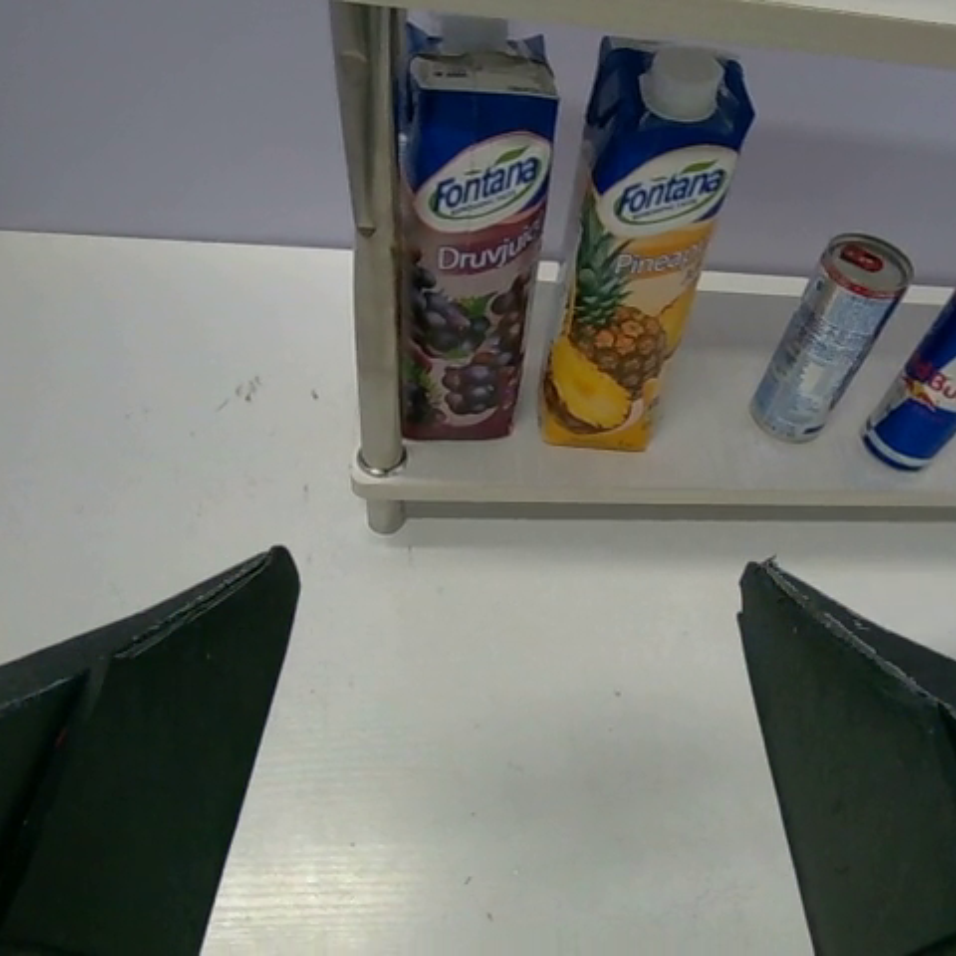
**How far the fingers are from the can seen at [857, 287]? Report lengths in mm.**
359

